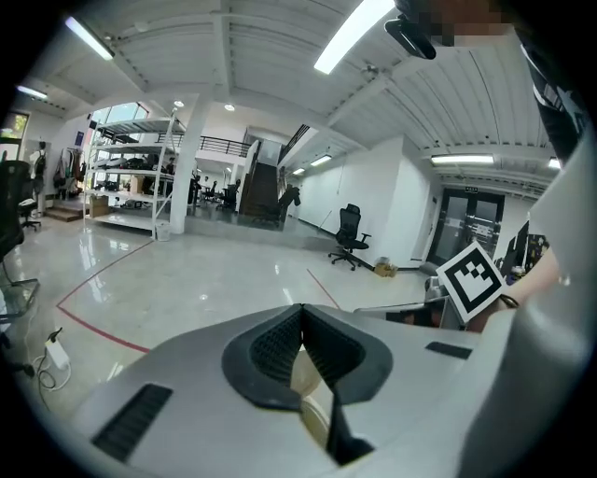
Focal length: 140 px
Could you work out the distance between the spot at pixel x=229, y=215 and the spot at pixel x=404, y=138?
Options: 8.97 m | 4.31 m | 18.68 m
4.31 m
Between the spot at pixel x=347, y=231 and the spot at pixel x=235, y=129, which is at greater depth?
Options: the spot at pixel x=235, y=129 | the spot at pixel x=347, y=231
the spot at pixel x=235, y=129
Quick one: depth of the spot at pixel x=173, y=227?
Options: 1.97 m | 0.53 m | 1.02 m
1.97 m
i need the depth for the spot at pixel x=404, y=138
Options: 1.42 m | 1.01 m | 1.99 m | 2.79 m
1.99 m
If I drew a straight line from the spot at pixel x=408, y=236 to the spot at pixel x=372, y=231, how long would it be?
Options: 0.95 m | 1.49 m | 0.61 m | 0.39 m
0.95 m
